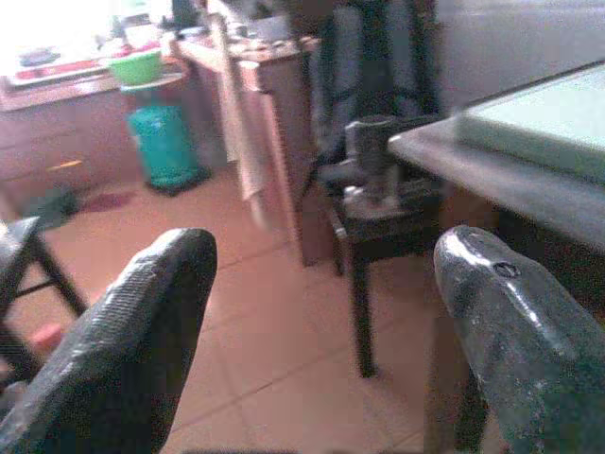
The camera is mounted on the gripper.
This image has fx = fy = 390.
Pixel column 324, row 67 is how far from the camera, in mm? approximately 899 millimeters
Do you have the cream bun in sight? nope
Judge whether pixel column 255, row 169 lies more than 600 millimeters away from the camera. yep
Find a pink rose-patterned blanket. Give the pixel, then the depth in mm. I don't see any pink rose-patterned blanket in this image.
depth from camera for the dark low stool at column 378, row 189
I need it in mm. approximately 814 millimeters
